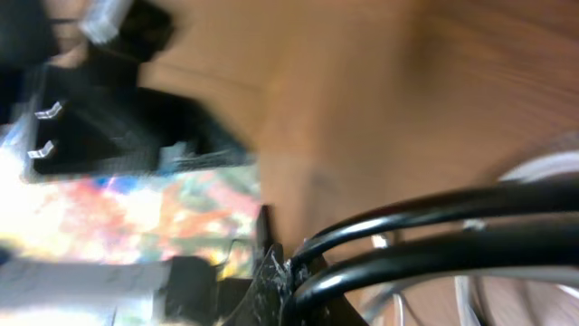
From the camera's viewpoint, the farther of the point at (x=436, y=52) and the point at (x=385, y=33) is the point at (x=385, y=33).
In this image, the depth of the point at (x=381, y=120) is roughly 0.281 metres.
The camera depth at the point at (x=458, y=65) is 0.203 metres.
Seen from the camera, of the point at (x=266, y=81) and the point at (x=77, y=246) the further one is the point at (x=77, y=246).
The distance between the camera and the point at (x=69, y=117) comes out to 0.150 metres.
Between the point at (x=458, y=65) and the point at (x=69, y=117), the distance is 0.242 metres.
